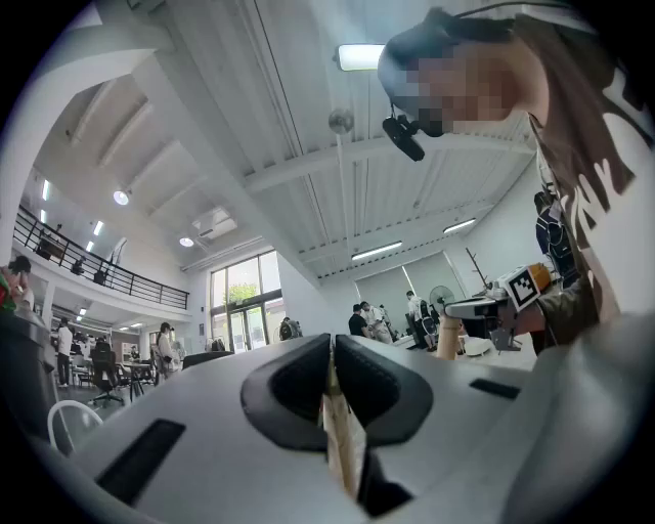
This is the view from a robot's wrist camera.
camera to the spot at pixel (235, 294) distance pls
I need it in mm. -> I'd say 5586 mm.
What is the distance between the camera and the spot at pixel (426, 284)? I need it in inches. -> 184.0 in, roughly.
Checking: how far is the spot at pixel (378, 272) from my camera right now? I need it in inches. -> I'd say 194.4 in.
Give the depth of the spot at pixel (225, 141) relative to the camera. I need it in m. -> Depth: 1.014 m.
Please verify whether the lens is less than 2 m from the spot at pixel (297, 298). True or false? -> false
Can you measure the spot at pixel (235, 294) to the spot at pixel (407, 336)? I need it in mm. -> I'd say 6306 mm.
